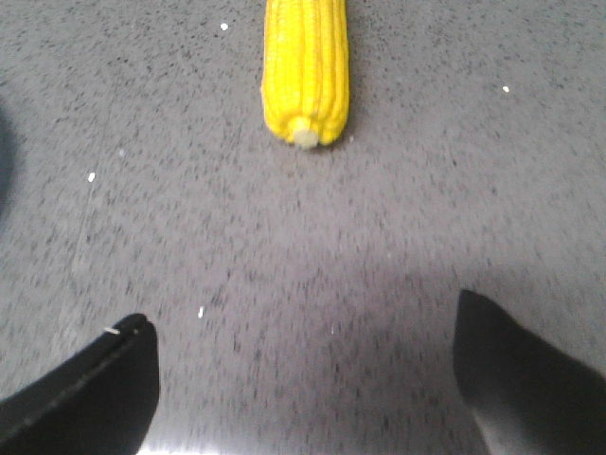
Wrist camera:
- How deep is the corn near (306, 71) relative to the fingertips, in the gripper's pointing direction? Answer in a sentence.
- The forward distance from the fingertips along the approach axis to the corn near (306, 71) is 0.168m.
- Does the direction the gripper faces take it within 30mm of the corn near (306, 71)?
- Nope.
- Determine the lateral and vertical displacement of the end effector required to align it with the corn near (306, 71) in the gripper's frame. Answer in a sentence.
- To center the corn near (306, 71) on the tool axis, the gripper moves 0.001m to the left and 0.055m up.
